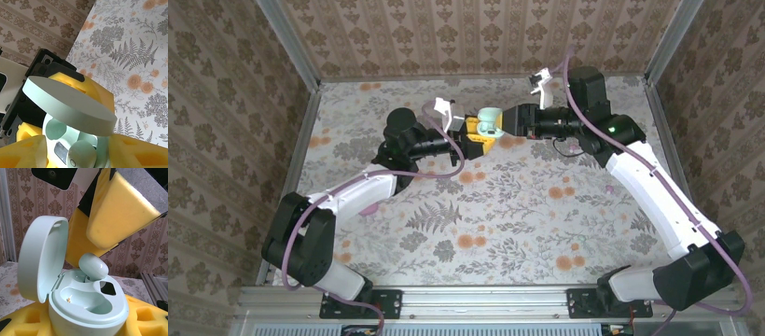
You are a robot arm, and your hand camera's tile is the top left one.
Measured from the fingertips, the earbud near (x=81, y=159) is 0.3in away.
